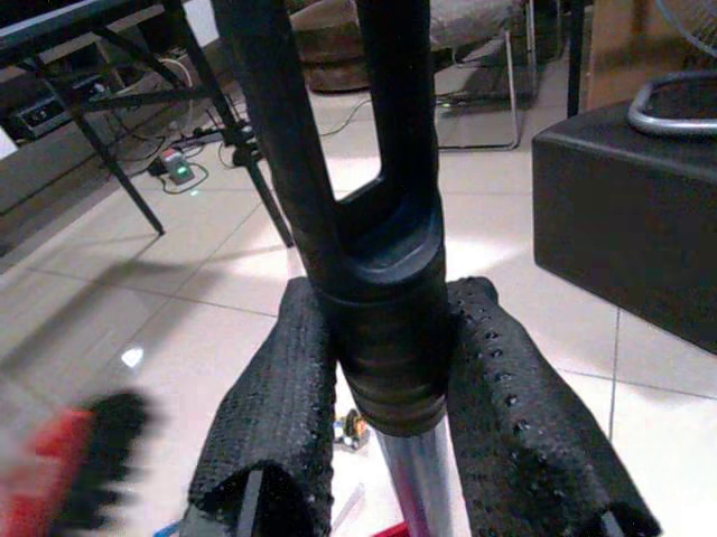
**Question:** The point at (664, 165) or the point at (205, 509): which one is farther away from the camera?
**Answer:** point at (664, 165)

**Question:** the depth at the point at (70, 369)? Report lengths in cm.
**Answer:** 109.8

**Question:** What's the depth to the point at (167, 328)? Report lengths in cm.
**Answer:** 112.1

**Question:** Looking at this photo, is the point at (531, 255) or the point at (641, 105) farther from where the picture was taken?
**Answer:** point at (531, 255)

